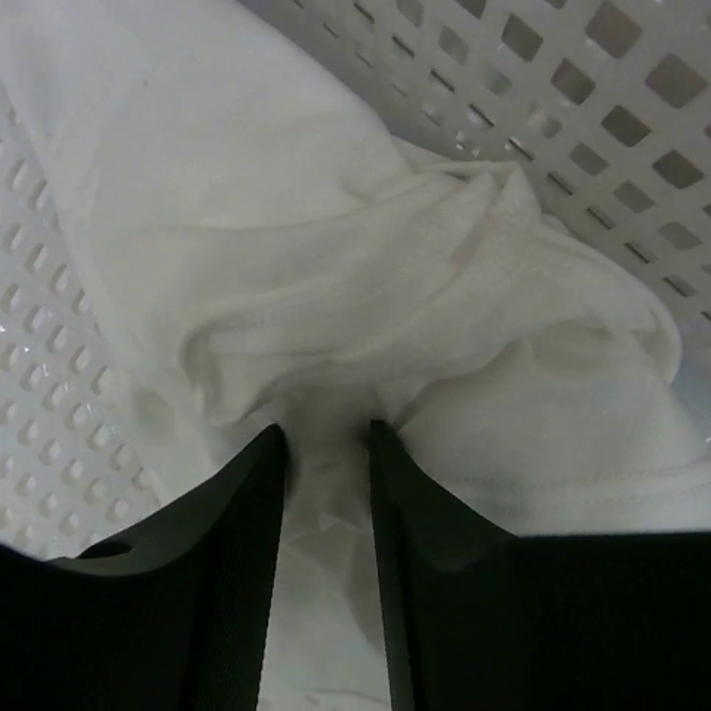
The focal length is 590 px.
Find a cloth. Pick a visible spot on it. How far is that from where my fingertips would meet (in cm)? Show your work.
Where the fingertips would meet: at (325, 436), depth ~ 14.9 cm
Cloth: at (291, 267), depth ~ 12.4 cm
Forward = object depth - fingertip depth = 12.4 - 14.9 = -2.5 cm
Right of the fingertips ~ -0.6 cm
Down from the fingertips ~ -3.9 cm
Straight-line distance = sqrt(forward**2 + right**2 + down**2) = sqrt((-2.5)**2 + (-0.6)**2 + (-3.9)**2) = 4.7 cm
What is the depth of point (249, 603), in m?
0.097
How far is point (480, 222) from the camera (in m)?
0.120
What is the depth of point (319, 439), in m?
0.138
